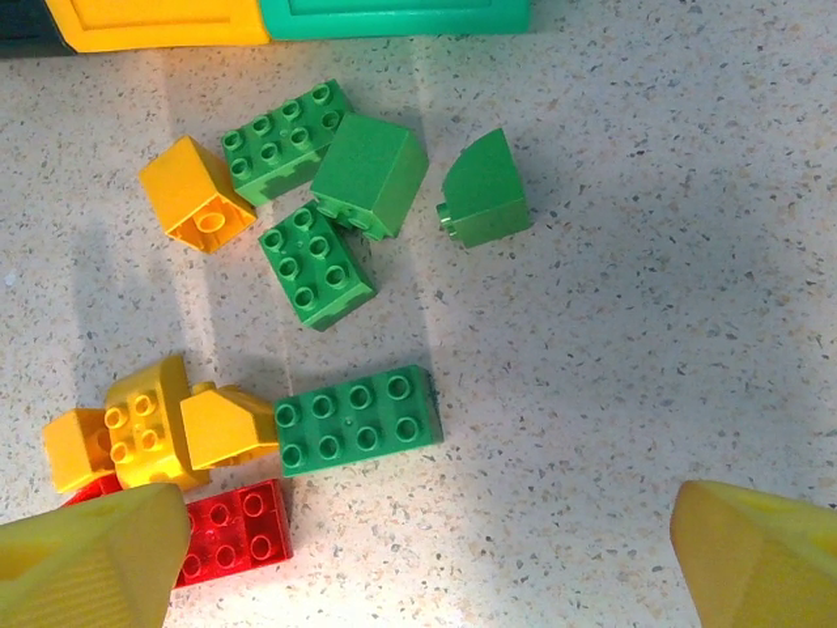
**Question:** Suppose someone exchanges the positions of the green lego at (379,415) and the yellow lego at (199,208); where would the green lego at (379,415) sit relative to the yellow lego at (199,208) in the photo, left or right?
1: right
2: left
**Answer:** 2

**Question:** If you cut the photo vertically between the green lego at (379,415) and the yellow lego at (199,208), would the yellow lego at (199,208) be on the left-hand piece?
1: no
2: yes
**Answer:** 2

